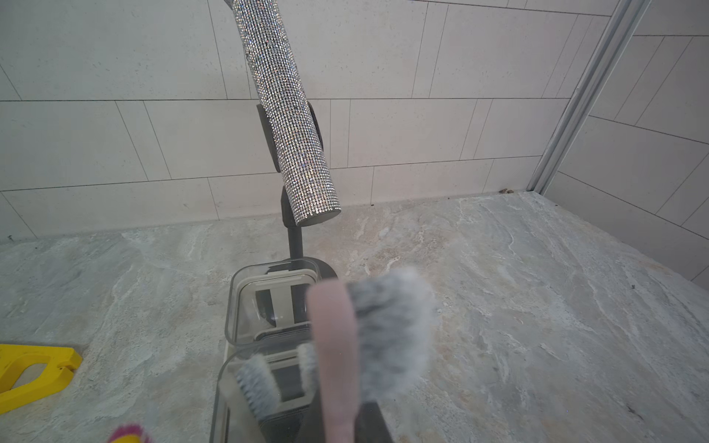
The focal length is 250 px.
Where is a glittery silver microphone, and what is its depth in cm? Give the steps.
Pixel: (267, 47)
Edge pixels: (266, 113), (306, 101)
Span in the image = sqrt((306 - 266)^2 + (113 - 101)^2) = 42 px
Real span ≈ 3.3 cm
Distance from the camera = focal length * real span / span in the image = 250 * 3.3 / 42 = 19.6 cm
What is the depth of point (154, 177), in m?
0.43
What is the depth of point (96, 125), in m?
0.37
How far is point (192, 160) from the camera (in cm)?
42.6
